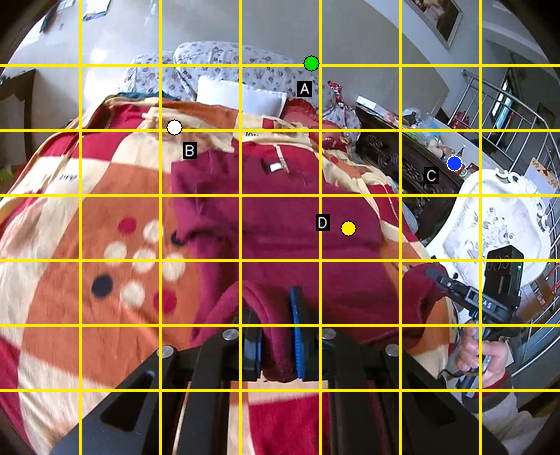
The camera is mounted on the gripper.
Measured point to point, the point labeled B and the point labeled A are 117.7 cm apart.
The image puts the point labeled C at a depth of 91.5 cm.
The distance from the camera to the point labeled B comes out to 39.5 cm.
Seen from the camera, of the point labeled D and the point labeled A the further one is the point labeled A.
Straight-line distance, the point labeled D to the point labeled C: 115.0 cm.
